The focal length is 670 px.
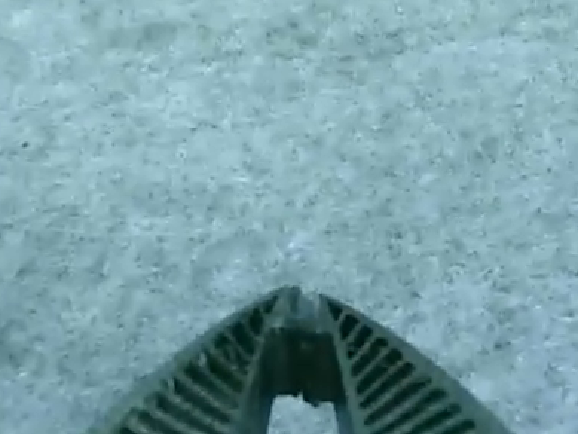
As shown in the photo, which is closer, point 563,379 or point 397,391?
point 397,391

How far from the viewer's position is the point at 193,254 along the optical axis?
7.00 inches

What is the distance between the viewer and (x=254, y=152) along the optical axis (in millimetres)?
188

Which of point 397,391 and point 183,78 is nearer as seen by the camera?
point 397,391

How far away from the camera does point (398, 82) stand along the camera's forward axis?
0.192 metres

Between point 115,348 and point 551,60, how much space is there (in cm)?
14.4

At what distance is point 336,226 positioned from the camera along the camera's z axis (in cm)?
17.7

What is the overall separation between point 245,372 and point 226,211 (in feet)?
0.257

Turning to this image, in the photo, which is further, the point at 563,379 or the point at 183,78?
the point at 183,78

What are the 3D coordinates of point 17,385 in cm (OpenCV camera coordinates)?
(-6.4, 4.0, 17.0)

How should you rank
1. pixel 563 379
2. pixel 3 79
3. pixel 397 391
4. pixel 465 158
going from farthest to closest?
pixel 3 79, pixel 465 158, pixel 563 379, pixel 397 391

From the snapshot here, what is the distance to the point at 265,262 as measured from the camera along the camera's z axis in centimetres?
17.5

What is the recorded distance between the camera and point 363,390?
10.5 centimetres

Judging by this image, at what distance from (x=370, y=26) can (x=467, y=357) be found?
0.335 feet

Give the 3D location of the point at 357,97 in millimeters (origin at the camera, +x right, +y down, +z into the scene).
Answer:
(20, -35, 192)

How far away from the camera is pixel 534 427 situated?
0.505 ft

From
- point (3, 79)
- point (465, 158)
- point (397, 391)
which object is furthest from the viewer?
point (3, 79)

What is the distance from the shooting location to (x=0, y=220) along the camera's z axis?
18.7cm

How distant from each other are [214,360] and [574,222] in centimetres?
10.8

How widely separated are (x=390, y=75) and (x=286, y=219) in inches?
2.13

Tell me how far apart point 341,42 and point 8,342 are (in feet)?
0.396

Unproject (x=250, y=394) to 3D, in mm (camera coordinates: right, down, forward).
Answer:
(-6, 27, 104)

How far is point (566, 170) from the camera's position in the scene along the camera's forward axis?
17.6 cm
